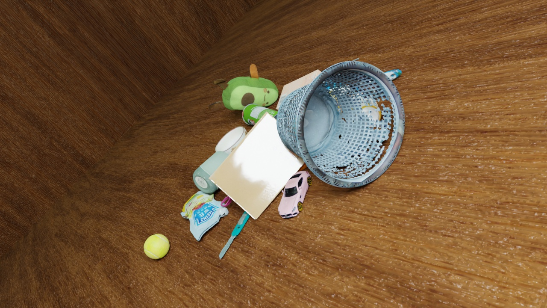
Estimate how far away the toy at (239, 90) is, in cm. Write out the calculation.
Edge pixels: (209, 106), (278, 97)
Real span ≈ 23.2 cm
Span in the image = sqrt((278 - 209)^2 + (106 - 97)^2) = 70 px
Focal length ≈ 390 px
Distance = focal length * real span / span in the image = 390 * 23.2 / 70 = 129.3 cm
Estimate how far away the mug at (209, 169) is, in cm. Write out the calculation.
Edge pixels: (218, 151), (205, 193)
Real span ≈ 12.3 cm
Span in the image = sqrt((218 - 205)^2 + (193 - 151)^2) = 44 px
Distance = focal length * real span / span in the image = 390 * 12.3 / 44 = 109.0 cm
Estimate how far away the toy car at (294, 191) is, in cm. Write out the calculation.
Edge pixels: (303, 170), (286, 218)
Real span ≈ 10.9 cm
Span in the image = sqrt((303 - 286)^2 + (218 - 170)^2) = 51 px
Distance = focal length * real span / span in the image = 390 * 10.9 / 51 = 83.4 cm
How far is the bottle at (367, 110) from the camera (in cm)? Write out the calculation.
Edge pixels: (369, 96), (370, 120)
Real span ≈ 5.6 cm
Span in the image = sqrt((370 - 369)^2 + (120 - 96)^2) = 24 px
Distance = focal length * real span / span in the image = 390 * 5.6 / 24 = 91.0 cm
